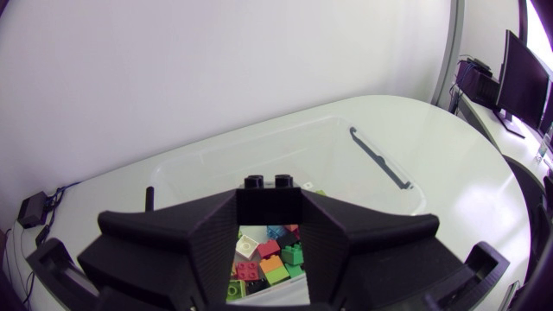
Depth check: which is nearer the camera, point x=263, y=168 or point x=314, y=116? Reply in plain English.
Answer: Looks like point x=263, y=168.
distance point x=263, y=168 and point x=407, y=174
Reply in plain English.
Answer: They're about 19 centimeters apart.
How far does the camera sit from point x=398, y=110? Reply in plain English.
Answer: That's 61 centimeters.
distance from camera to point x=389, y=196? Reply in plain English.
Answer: Around 21 centimeters.
